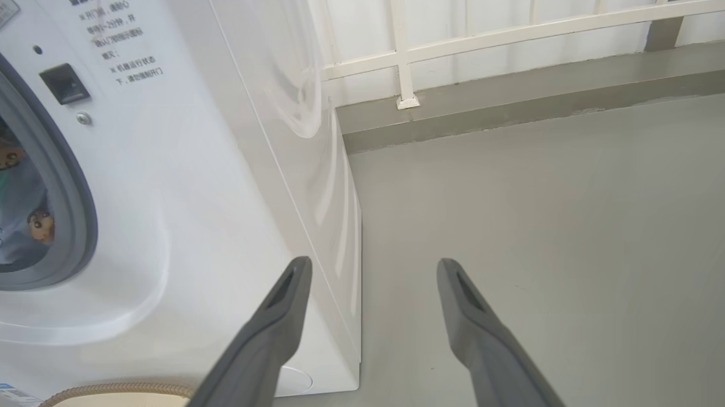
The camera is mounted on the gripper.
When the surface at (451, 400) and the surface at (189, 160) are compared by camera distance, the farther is the surface at (451, 400).
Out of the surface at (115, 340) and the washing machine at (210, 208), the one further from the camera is the surface at (115, 340).
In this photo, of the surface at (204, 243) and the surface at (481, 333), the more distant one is the surface at (204, 243).
